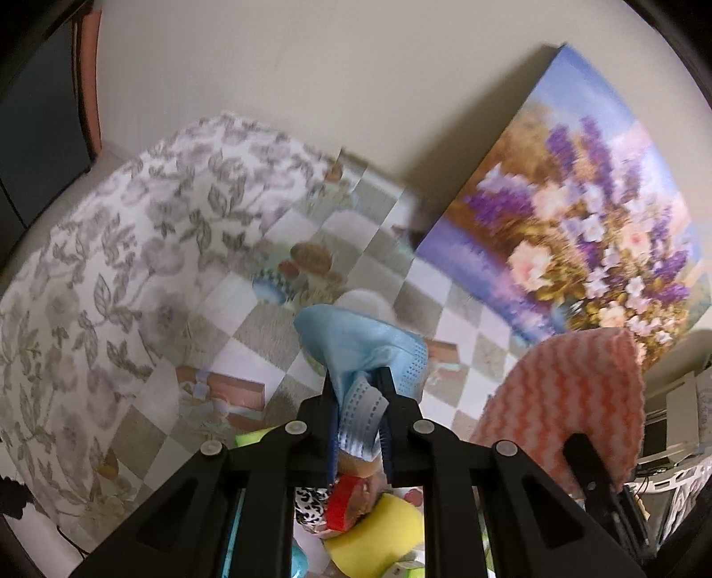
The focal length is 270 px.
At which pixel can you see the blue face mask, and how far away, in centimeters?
(369, 355), 11.3 centimeters

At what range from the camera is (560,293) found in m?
0.328

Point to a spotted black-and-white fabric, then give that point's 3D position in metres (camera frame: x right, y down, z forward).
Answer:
(309, 507), at (-0.033, 0.148, 0.157)

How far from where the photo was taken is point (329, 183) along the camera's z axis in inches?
15.42

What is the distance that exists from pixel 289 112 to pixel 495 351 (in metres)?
0.528

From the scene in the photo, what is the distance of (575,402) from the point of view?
0.115 meters

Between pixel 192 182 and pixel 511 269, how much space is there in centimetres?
47.4

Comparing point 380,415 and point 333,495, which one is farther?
point 333,495

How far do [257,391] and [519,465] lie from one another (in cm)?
23.3

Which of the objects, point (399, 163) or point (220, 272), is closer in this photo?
point (220, 272)

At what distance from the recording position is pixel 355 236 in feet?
1.186

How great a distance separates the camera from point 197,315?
0.815 feet

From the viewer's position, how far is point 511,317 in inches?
15.14

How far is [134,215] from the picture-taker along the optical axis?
26.1cm

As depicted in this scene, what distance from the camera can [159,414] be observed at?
194mm

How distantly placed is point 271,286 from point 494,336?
1.043ft

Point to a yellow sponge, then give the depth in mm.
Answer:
(378,534), 182 mm

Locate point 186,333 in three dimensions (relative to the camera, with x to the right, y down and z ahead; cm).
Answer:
(-16.9, 2.8, 23.7)

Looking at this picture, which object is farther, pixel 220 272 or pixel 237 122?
pixel 237 122

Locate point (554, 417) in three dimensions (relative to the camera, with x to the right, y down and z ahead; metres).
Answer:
(0.124, 0.070, 0.125)
